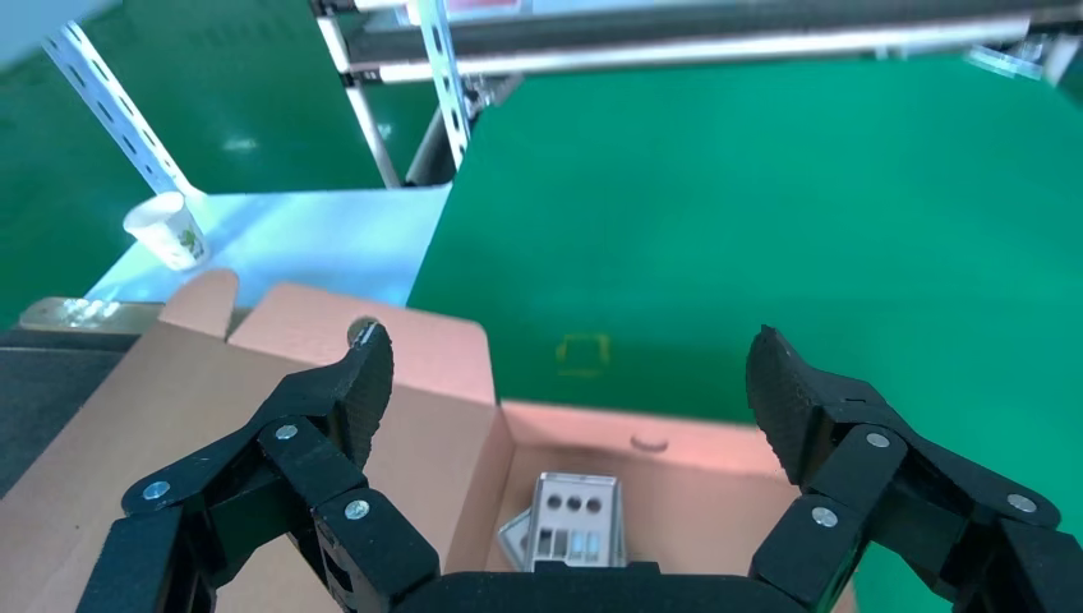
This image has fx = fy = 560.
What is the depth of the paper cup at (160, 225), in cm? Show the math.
True size ~ 9.3 cm
Edges: (148, 201), (182, 268)
Size in the image = sqrt((182 - 148)**2 + (268 - 201)**2) = 75 px
Distance from the camera = focal length * true size / size in the image = 560 * 9.3 / 75 = 69.4 cm
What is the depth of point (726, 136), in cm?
54.7
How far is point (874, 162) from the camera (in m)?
0.49
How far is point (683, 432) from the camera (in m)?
0.31
